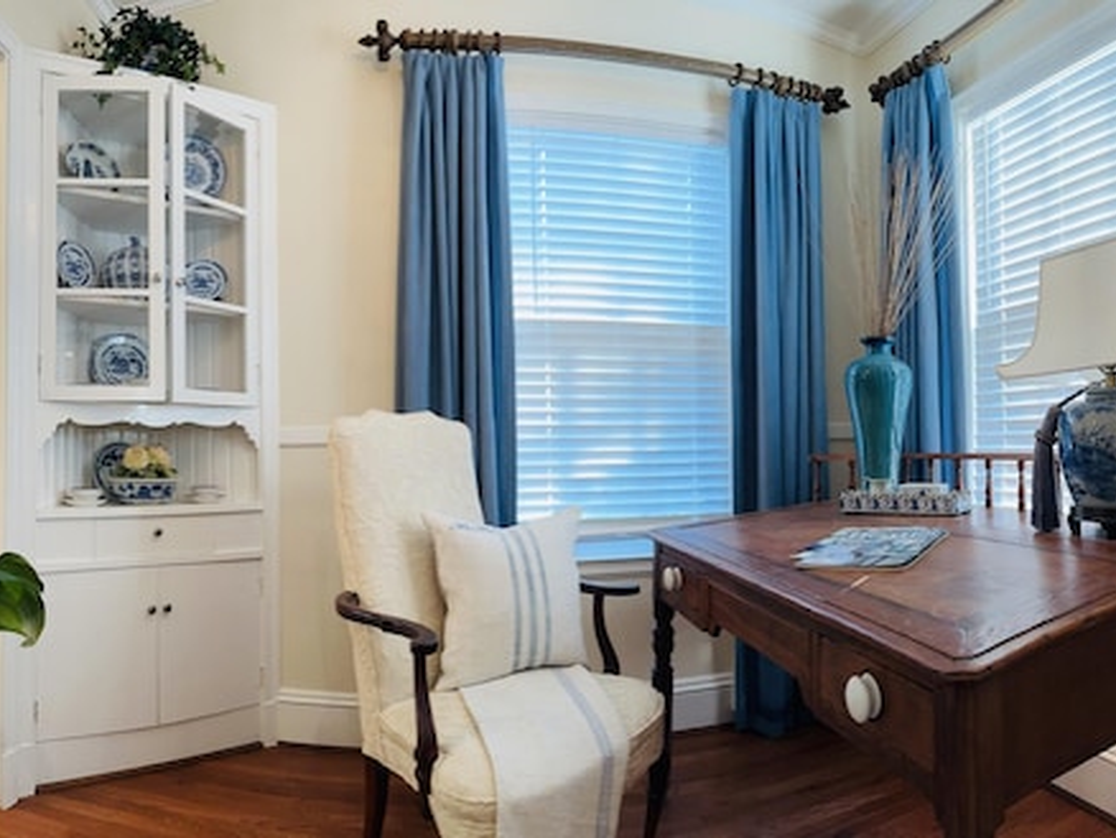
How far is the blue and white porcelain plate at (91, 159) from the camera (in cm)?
220.7
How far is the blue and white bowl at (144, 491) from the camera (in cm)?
222.7
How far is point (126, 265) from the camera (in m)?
2.211
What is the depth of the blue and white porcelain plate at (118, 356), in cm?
222.5
